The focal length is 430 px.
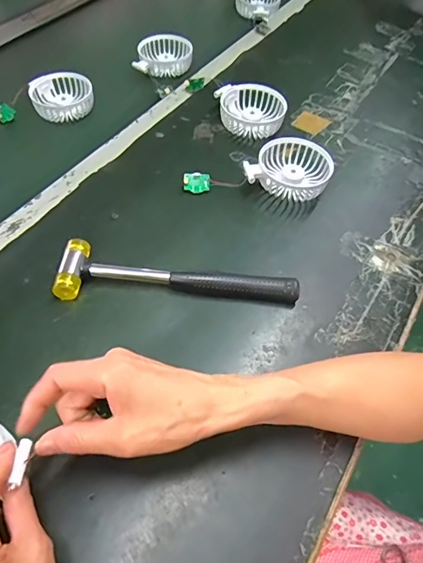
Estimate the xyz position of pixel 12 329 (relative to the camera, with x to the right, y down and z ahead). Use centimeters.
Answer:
(-18.8, 4.6, 40.3)

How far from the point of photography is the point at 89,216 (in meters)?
0.478

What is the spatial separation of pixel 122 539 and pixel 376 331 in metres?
0.290

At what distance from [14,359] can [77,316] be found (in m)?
0.067

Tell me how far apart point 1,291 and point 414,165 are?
1.738ft

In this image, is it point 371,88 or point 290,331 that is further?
point 371,88

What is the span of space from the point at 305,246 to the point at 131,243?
196mm

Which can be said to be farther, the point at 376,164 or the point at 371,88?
the point at 371,88

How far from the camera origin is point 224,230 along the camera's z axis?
49.0 centimetres

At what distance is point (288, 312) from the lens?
43.0 cm

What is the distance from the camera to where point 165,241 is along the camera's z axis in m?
0.473

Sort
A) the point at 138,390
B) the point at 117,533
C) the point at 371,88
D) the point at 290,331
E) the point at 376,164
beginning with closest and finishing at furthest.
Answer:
the point at 138,390 → the point at 117,533 → the point at 290,331 → the point at 376,164 → the point at 371,88

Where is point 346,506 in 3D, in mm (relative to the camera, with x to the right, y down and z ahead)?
(131, 218, 413)

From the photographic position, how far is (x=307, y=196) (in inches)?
20.37

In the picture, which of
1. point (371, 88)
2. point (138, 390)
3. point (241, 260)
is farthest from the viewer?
point (371, 88)

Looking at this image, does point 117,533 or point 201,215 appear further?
point 201,215

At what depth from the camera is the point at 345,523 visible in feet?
1.317

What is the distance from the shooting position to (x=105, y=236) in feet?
1.523

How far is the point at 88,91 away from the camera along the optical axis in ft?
2.096

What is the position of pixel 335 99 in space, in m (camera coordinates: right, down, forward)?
(0.190, -0.279, 0.654)

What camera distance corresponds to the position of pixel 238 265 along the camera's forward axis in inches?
18.12

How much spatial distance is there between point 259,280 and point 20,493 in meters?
0.267

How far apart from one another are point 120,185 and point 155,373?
0.298 metres
